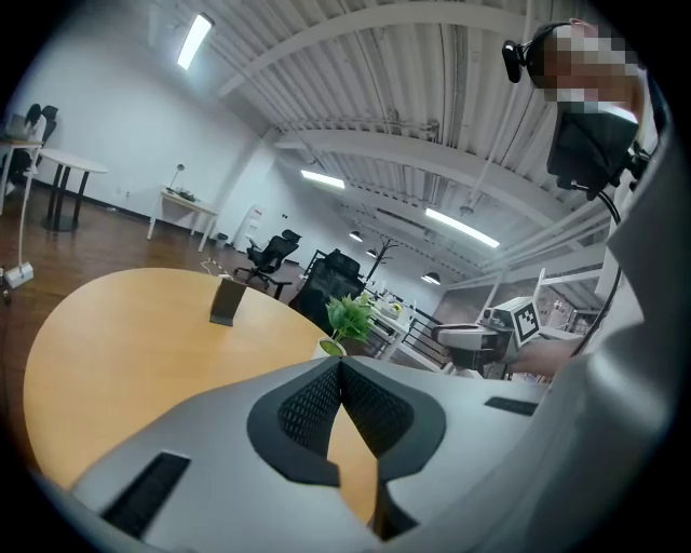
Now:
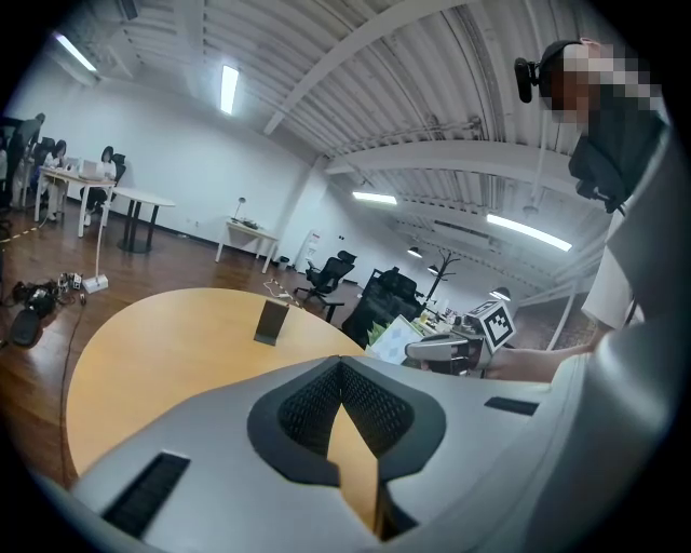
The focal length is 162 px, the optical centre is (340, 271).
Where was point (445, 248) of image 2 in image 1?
[384, 235]
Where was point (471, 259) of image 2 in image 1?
[406, 246]
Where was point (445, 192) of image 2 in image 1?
[391, 183]
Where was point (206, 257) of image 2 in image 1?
[137, 234]
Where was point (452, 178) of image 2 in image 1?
[400, 172]
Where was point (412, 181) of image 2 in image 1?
[362, 169]
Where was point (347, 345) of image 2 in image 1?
[303, 324]
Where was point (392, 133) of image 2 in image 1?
[351, 118]
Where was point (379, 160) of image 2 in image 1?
[333, 142]
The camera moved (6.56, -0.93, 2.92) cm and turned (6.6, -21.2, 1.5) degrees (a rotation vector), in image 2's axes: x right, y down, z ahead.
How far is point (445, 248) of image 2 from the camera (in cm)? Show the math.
Same point in image 1: (384, 235)
Lens distortion: too large to triangulate
Estimated depth: about 462.5 cm
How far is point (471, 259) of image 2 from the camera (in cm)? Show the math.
Same point in image 1: (406, 246)
Lens distortion: too large to triangulate
Estimated depth: about 428.6 cm
